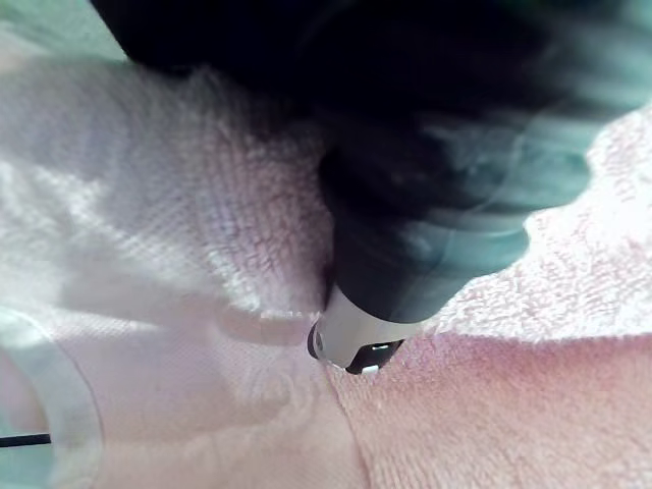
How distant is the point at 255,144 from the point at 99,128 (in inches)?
2.09

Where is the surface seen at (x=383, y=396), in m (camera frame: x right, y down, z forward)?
(0.018, 0.053, 0.114)

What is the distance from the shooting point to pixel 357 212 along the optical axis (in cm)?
6.0

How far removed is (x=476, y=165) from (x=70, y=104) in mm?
123

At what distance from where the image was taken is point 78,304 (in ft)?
0.593

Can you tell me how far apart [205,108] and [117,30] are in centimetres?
3.4

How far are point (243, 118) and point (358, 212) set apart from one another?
52 mm

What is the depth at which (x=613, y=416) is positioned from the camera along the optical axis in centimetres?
9.5

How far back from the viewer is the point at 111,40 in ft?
0.339

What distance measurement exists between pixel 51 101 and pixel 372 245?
116 millimetres

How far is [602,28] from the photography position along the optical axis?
4.4 cm

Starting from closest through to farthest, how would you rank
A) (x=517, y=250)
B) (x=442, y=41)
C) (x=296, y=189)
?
(x=442, y=41)
(x=517, y=250)
(x=296, y=189)

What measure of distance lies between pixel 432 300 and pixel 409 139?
3.7 cm

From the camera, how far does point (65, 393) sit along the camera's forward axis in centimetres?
10.9

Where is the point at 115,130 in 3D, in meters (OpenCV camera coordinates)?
(-0.069, -0.039, 0.098)

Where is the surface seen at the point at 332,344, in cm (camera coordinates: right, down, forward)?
(0.0, 2.4, 8.3)

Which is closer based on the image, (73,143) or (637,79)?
(637,79)

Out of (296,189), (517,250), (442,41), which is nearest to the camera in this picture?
(442,41)

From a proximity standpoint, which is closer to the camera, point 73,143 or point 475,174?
point 475,174

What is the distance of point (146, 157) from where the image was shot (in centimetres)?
9.7

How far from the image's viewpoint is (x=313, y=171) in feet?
0.296

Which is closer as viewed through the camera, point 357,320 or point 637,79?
point 637,79

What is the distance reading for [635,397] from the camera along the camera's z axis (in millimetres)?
102
